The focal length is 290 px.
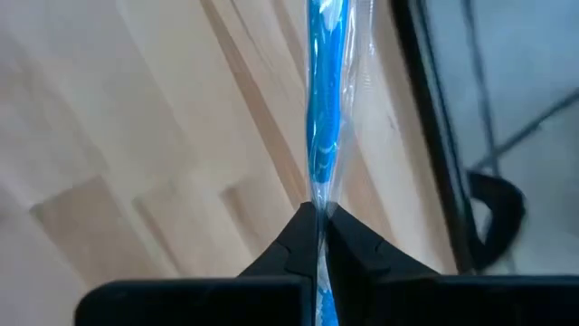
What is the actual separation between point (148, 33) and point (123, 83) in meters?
0.030

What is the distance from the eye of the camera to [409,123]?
9.47 inches

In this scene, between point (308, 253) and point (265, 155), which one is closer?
point (308, 253)

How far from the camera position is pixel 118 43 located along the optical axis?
15.1cm

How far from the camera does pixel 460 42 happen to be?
25.0cm

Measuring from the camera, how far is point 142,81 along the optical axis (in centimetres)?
15.8

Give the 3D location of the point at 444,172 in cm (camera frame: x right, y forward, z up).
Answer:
(13.6, 26.5, -0.9)

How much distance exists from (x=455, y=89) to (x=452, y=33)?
0.150 feet

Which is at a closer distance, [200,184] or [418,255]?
[200,184]

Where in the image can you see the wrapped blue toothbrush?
(318, 196)

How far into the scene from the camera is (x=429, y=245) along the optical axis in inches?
10.83

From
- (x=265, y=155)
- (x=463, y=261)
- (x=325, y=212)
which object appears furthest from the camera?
(x=463, y=261)

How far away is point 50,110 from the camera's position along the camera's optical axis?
0.144m

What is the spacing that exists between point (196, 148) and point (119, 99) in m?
0.048

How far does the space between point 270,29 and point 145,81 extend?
0.081m

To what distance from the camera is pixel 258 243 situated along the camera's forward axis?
0.664 feet

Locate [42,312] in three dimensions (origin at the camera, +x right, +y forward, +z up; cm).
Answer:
(-13.7, 15.6, -8.2)

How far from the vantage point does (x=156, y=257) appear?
6.95 inches
